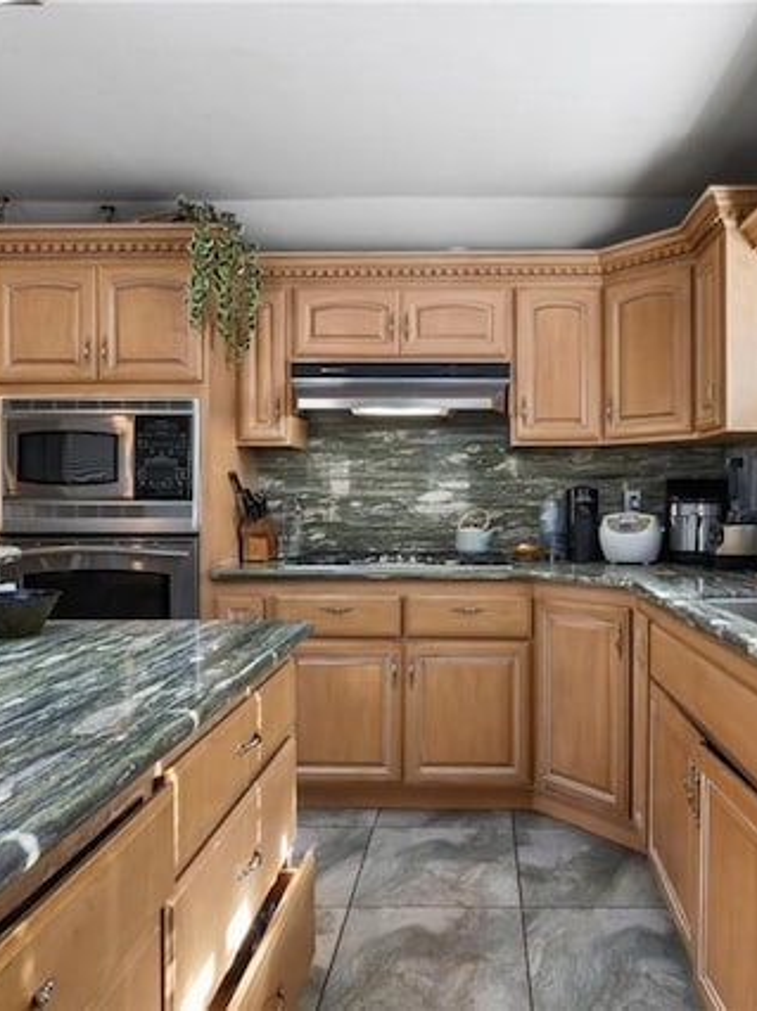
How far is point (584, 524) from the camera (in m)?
3.07
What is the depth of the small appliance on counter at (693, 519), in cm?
289.2
